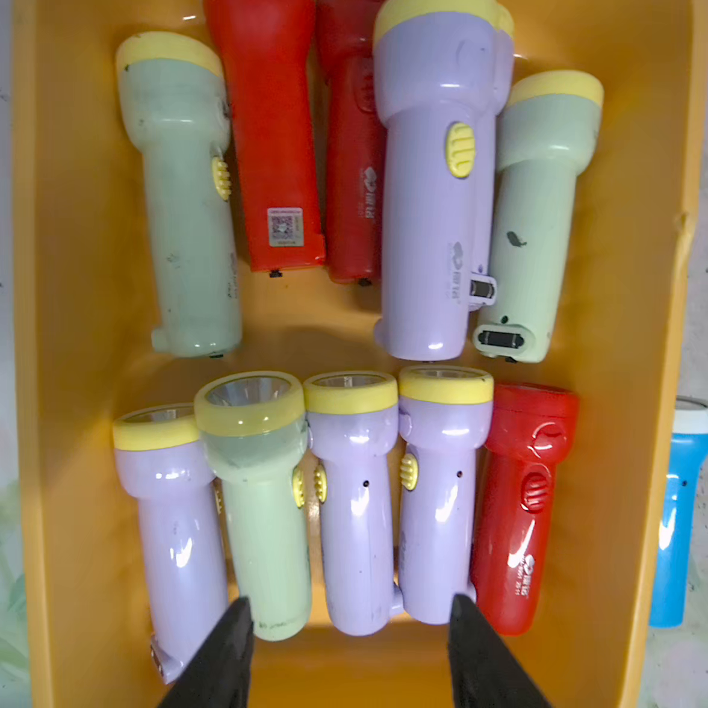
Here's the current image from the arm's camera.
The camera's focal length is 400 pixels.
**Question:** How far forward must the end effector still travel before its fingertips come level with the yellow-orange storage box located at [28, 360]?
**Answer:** 6.0 centimeters ahead.

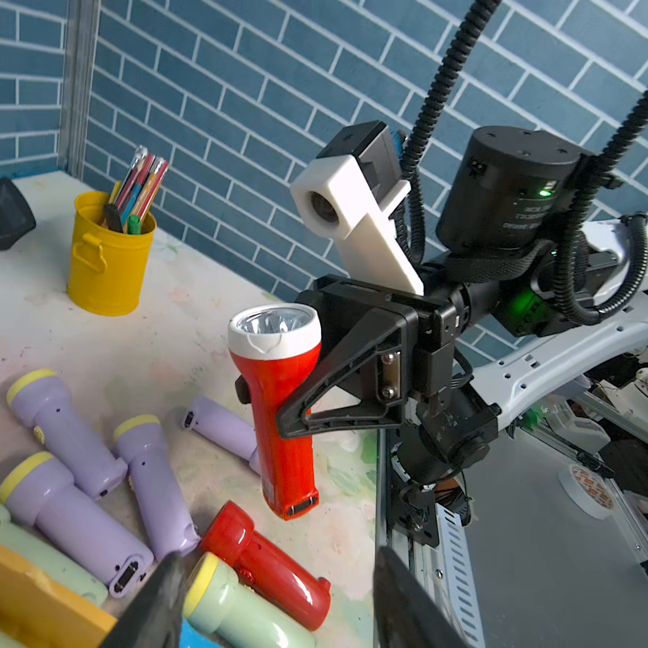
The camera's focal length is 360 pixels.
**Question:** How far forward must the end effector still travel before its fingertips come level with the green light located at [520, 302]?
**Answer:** 18.0 centimeters ahead.

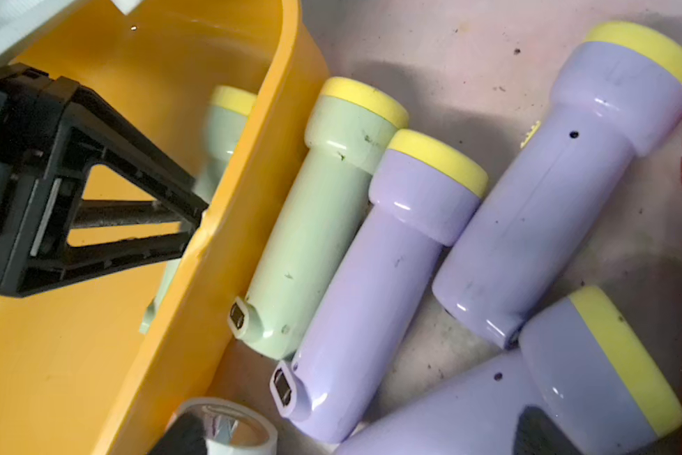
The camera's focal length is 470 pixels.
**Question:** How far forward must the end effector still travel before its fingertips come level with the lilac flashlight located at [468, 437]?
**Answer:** 4.2 centimeters ahead.

